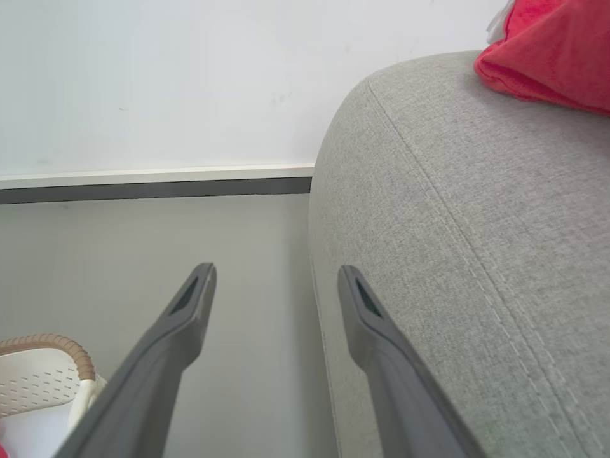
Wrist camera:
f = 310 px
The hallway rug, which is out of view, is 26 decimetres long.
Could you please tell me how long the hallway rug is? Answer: The hallway rug is 26 decimetres long.
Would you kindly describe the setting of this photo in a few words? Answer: A room with a grey floor
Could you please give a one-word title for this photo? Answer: Indoors
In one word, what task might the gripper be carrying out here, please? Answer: Tidying
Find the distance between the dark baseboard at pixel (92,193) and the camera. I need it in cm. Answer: 62.8 cm.
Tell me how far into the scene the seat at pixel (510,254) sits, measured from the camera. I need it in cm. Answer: 13.6 cm.
